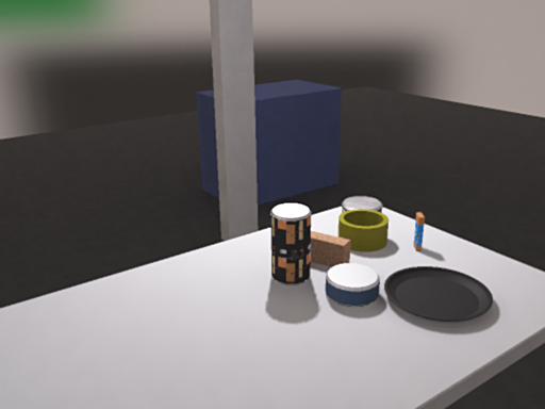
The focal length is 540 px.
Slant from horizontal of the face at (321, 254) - 90°
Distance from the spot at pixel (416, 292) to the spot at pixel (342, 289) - 13.1 centimeters
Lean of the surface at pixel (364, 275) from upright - 90°
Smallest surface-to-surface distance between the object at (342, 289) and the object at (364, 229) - 11.2 centimeters
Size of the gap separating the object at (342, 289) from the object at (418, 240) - 16.2 centimeters
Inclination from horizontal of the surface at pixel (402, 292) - 0°
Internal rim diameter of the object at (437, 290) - 15.4 centimeters
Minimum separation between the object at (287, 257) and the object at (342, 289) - 3.7 centimeters
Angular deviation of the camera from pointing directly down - 69°
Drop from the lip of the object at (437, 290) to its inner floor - 1.1 centimeters
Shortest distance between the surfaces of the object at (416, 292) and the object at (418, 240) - 8.5 centimeters
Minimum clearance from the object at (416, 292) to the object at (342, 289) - 0.7 centimeters
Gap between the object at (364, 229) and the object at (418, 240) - 4.9 centimeters
